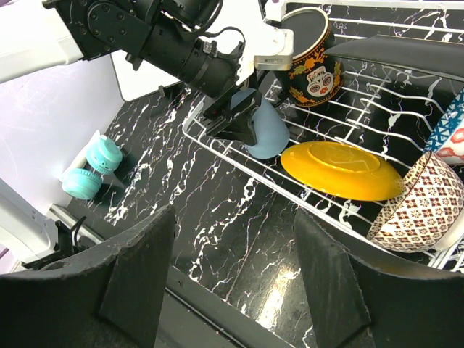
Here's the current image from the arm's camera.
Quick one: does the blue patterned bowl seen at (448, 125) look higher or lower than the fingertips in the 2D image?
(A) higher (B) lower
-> A
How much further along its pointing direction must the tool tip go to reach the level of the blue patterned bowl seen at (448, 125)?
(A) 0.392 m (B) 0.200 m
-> B
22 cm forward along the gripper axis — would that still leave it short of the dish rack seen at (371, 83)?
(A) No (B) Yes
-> B
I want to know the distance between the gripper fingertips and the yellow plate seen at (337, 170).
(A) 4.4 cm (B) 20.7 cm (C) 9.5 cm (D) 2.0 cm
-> B
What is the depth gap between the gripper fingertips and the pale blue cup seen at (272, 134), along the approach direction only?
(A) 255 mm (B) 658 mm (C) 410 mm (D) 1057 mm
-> A
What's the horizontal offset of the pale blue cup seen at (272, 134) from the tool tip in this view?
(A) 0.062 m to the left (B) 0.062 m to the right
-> B
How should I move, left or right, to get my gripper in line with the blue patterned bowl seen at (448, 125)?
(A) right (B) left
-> A
